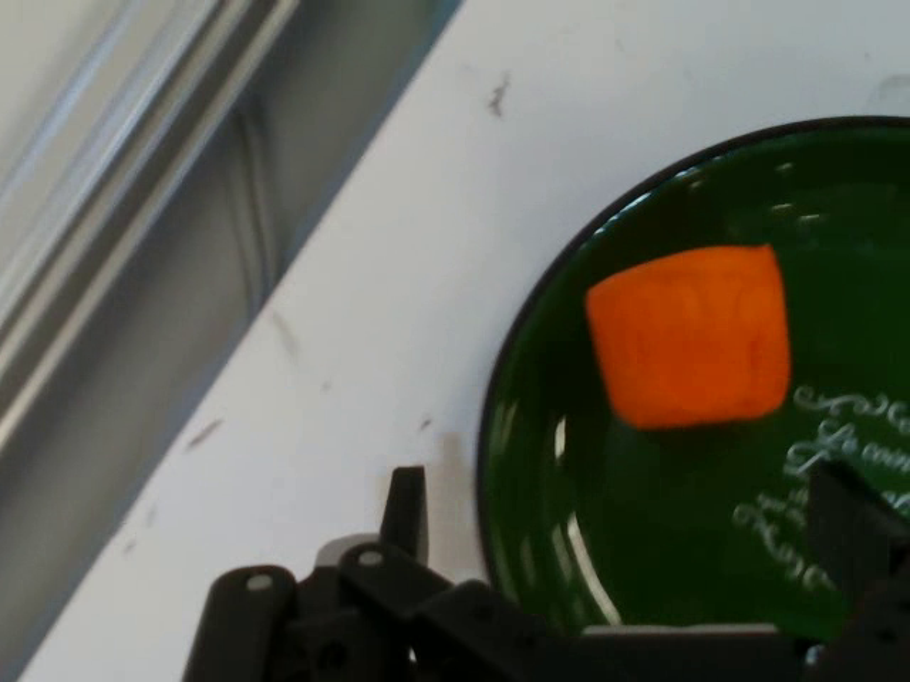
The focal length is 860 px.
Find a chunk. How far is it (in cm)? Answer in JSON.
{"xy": [693, 337], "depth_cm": 24.9}
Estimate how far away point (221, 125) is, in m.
0.475
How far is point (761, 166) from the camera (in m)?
0.289
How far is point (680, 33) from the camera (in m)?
0.337
